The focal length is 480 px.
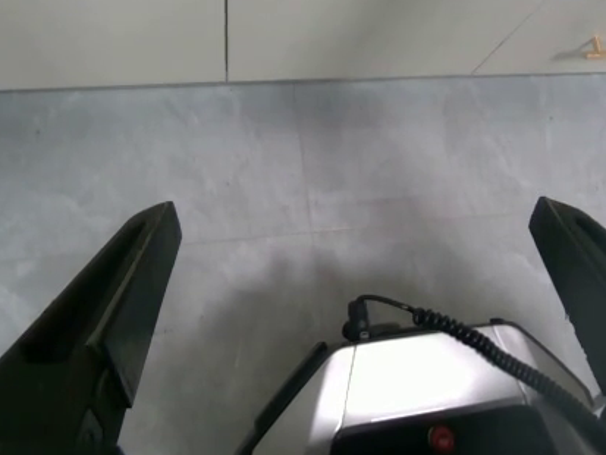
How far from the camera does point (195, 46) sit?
2.094 ft

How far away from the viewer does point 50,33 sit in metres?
0.57

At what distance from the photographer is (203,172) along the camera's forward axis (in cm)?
80.6

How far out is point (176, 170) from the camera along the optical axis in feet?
2.62

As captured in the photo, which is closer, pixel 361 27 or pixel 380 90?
pixel 361 27

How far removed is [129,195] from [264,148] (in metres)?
0.23

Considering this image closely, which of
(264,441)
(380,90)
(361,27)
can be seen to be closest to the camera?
(264,441)

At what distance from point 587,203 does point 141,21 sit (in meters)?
0.84

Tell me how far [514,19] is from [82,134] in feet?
2.24

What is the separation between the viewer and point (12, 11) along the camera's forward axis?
20.60 inches

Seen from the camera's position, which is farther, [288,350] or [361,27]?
[288,350]

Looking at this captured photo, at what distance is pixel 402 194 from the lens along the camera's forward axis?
849mm

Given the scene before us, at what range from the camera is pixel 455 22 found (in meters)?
0.66

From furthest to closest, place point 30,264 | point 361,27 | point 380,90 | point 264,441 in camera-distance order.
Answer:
point 380,90 → point 30,264 → point 361,27 → point 264,441

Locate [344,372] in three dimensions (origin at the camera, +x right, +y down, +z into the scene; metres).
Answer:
(0.046, 0.162, 0.531)

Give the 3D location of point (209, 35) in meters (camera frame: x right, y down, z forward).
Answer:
(-0.121, -0.245, 0.620)

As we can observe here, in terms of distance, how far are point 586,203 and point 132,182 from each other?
836 millimetres

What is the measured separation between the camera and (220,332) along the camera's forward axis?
761 mm

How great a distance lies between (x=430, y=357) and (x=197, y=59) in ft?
1.64

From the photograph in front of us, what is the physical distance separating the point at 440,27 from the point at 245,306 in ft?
1.68

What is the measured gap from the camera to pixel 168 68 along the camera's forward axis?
0.68 metres

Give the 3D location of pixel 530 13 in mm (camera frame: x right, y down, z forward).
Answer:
(322, -303, 666)

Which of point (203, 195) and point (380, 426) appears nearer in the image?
point (380, 426)
